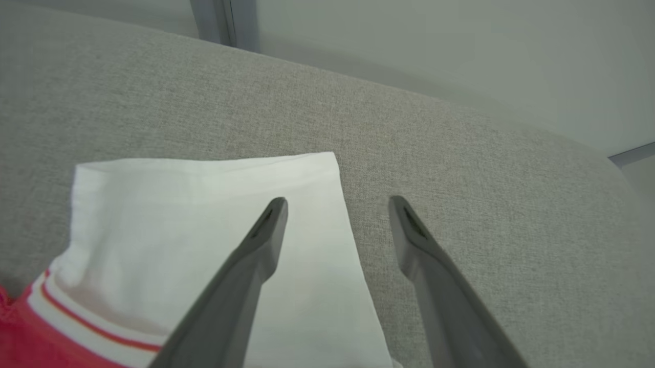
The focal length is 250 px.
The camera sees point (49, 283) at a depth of 3.9 in.
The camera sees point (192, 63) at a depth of 6.4 in.
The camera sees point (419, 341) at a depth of 5.4 in.
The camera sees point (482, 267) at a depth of 6.3 in.
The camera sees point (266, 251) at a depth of 3.2 in.
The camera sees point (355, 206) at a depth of 6.0 in.
